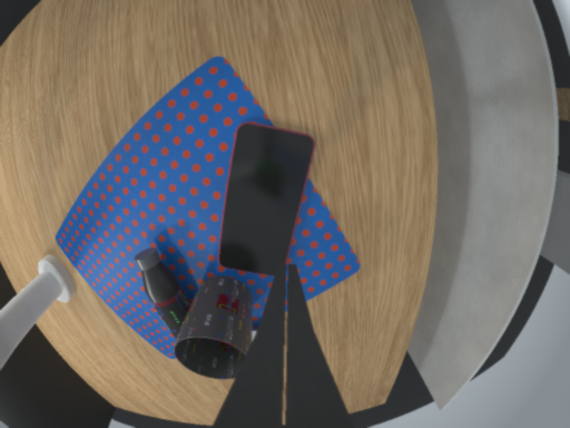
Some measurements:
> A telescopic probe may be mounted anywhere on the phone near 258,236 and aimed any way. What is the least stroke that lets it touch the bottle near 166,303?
5.8 centimetres.
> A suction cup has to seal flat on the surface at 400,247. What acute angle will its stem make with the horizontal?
90 deg.
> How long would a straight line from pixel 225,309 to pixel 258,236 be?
8.3 centimetres.
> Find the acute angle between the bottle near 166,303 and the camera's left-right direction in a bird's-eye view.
78 deg.
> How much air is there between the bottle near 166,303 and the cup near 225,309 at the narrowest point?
0.8 centimetres.
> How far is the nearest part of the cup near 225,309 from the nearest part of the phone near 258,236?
1.5 centimetres.
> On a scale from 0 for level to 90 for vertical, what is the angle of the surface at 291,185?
0 deg.
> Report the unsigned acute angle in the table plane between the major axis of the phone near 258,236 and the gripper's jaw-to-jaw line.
78 deg.
